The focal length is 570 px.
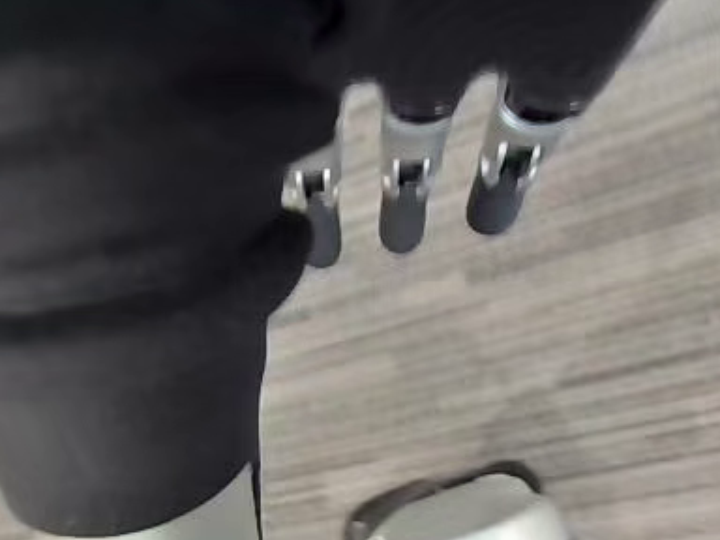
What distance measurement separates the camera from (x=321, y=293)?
1.876 ft

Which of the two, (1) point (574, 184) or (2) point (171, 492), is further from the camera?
(1) point (574, 184)

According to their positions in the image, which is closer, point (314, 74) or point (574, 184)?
point (314, 74)

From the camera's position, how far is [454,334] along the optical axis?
521 mm

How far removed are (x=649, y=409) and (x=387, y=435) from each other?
21.8cm

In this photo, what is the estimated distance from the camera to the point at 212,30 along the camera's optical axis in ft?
0.16

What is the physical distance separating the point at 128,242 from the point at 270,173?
17mm

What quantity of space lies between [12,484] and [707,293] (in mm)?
512

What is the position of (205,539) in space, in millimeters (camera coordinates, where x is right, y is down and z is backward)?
(-19, 34, -70)

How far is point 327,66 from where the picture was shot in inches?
2.57

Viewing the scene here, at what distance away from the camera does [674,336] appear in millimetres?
467

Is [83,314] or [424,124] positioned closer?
[83,314]

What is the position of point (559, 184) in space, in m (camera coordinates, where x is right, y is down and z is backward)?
(0.179, -0.076, -0.518)

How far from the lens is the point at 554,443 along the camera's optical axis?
1.567ft

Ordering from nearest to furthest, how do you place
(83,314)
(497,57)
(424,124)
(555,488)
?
(83,314)
(497,57)
(424,124)
(555,488)

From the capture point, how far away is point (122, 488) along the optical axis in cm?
6.3

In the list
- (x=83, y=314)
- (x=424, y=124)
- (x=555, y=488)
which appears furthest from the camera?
(x=555, y=488)

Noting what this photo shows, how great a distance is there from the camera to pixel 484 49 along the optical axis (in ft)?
0.28

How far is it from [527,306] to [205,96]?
48.5cm

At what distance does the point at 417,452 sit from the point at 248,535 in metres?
0.46

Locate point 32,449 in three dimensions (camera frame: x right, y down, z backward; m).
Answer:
(-0.035, 0.019, -0.059)

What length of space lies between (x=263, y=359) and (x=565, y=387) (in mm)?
456

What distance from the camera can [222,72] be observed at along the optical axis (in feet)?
0.17
